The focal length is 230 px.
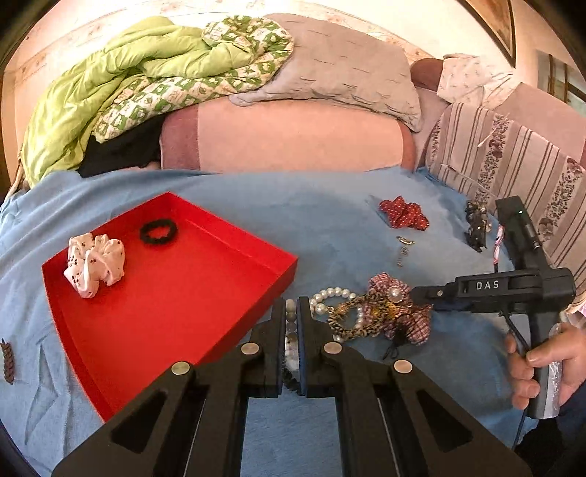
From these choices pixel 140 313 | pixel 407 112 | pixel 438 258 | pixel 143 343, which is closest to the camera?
pixel 143 343

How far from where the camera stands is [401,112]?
0.604 m

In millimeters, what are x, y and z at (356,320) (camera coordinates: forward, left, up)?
(220, -68, -78)

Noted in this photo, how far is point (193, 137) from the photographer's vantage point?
0.448 meters

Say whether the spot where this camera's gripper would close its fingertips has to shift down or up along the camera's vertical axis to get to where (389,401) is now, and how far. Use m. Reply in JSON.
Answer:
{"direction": "down", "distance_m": 0.019}

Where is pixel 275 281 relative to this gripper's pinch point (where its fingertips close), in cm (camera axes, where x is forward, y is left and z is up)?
(7.5, 1.4, 0.1)

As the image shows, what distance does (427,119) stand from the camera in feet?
2.072

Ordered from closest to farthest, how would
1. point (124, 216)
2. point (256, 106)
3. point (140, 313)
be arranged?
point (140, 313) → point (124, 216) → point (256, 106)

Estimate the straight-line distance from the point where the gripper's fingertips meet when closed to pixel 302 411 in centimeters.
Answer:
9.7

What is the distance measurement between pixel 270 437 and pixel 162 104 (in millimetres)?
604

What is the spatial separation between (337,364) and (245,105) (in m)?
0.561

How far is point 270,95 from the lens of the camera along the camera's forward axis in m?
0.459

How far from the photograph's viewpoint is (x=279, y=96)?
470mm

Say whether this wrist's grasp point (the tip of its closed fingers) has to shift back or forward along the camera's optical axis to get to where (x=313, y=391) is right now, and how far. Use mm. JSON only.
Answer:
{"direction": "back", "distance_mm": 65}

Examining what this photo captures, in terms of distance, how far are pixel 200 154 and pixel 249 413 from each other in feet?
1.678

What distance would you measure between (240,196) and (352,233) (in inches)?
8.18

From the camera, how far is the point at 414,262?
0.309 m

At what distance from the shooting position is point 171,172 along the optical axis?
0.431m

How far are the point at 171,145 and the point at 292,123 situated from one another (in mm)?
309

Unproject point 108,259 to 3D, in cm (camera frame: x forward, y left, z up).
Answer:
(19.2, 20.6, -1.6)

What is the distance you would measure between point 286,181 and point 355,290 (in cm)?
30.3

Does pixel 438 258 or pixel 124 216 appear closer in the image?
pixel 124 216

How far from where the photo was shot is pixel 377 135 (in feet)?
1.976

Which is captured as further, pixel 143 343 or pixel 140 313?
pixel 140 313

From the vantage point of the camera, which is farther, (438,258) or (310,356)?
(438,258)

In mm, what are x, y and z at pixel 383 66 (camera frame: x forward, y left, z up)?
(538, -314, 610)

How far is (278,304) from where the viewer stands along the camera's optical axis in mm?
114
